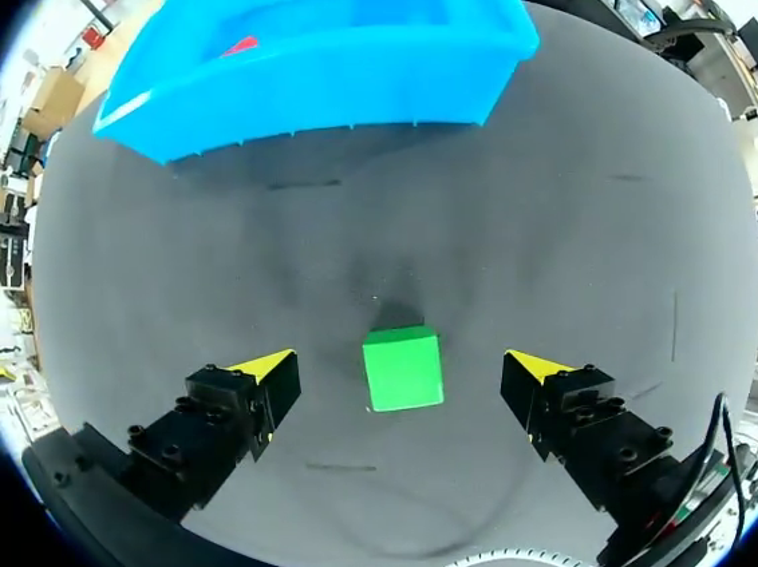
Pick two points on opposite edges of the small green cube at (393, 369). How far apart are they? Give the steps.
Physical size ≈ 2.8 cm
Edge pixels: (366, 374), (441, 363)
Size in the image = sqrt((441 - 366)^2 + (374 - 363)^2) = 76 px
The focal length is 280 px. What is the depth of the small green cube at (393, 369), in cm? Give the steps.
Distance = focal length * physical size / size in the image = 280 * 2.8 / 76 = 10.3 cm
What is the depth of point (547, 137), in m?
0.14
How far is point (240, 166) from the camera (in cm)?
13.2
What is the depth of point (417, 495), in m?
0.12
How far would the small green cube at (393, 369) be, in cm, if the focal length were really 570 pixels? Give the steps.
Distance = focal length * physical size / size in the image = 570 * 2.8 / 76 = 21.0 cm
